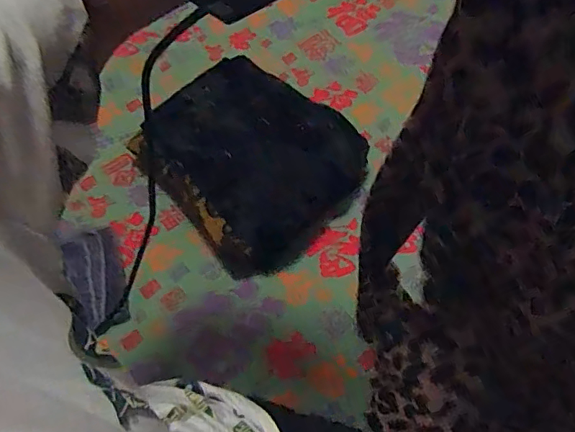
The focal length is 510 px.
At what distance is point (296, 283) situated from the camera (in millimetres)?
729

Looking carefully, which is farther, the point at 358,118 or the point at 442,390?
the point at 358,118

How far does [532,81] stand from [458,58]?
0.052m

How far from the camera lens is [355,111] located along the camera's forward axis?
3.010 ft

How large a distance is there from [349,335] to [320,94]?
0.456 metres

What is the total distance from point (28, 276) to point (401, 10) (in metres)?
0.966

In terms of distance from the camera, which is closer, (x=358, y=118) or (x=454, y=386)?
(x=454, y=386)

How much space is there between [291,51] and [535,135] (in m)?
0.775

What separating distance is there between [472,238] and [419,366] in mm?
150

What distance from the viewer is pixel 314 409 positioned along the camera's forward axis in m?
0.637

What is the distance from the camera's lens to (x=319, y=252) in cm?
74.9

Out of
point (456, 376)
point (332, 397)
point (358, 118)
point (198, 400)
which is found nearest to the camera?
point (456, 376)

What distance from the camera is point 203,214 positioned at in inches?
28.71

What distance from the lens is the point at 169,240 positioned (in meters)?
0.762

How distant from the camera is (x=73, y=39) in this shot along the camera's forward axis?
26.6cm

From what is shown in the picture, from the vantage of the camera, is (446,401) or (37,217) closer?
(37,217)

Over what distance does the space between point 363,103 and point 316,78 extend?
0.102 metres

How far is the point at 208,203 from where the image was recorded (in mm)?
733

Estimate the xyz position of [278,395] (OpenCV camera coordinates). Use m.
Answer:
(-0.012, 0.229, 0.647)

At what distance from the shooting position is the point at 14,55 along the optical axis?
238 mm

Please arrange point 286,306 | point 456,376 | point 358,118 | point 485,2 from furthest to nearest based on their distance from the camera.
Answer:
point 358,118
point 286,306
point 456,376
point 485,2

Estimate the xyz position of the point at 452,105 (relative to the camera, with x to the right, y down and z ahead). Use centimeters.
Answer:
(10.3, -6.9, 31.1)

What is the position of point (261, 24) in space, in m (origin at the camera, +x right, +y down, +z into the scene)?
(-0.050, -0.368, 0.973)
